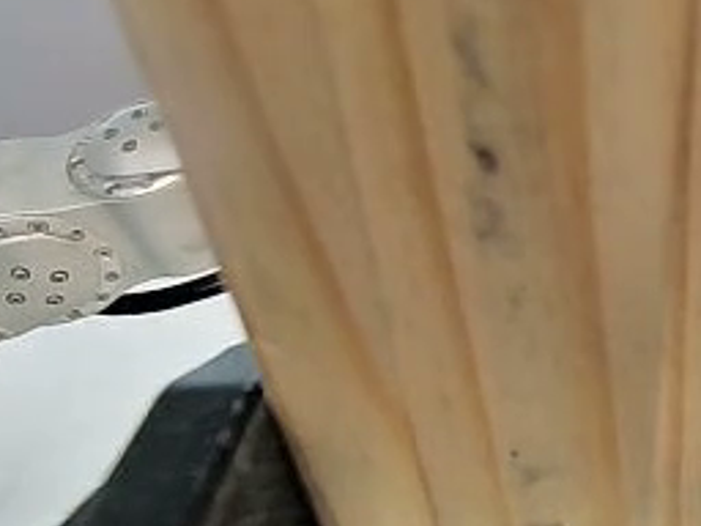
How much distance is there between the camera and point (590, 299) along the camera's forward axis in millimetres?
58

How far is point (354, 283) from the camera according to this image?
62mm

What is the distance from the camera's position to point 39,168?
1.094 feet

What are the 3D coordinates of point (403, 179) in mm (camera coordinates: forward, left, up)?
(58, -4, 6)

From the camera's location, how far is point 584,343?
60mm

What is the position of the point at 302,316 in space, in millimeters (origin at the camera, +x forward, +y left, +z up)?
(65, 3, -4)

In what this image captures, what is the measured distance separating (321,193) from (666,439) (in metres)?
0.034

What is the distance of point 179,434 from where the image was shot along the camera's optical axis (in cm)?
6.9

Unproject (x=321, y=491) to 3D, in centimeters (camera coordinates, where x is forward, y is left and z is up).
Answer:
(7.4, 0.2, -2.0)

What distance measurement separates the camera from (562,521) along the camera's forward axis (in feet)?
0.222

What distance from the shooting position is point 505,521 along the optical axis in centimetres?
6.9

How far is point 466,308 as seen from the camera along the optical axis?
0.060 metres

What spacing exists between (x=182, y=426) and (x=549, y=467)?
3.0cm

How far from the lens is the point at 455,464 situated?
6.7 cm
